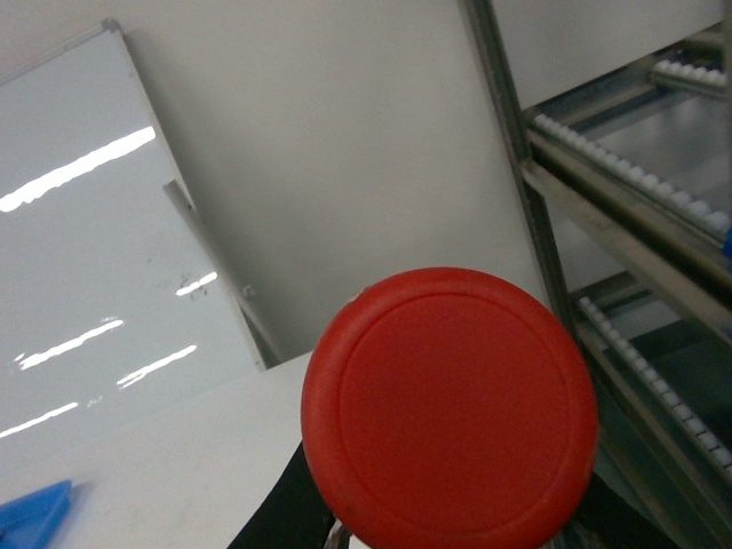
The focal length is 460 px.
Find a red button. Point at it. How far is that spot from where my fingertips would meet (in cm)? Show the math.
Where the fingertips would meet: at (412, 390), depth ≈ 10.0 cm
Red button: at (450, 410), depth ≈ 6.4 cm
Forward = object depth - fingertip depth = 6.4 - 10.0 = -3.6 cm
Right of the fingertips ≈ 0.2 cm
Down from the fingertips ≈ -0.5 cm
Straight-line distance = √(forward² + right² + down²) = √((-3.6)² + 0.2² + (-0.5)²) = 3.6 cm
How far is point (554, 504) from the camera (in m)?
0.060
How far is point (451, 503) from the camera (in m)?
0.063
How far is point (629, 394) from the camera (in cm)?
100.3
